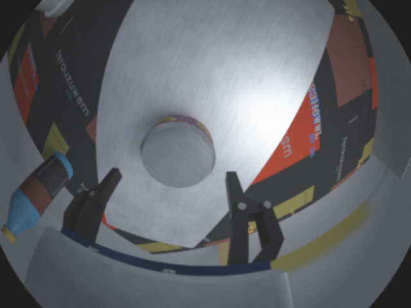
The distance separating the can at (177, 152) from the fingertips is 42 millimetres.
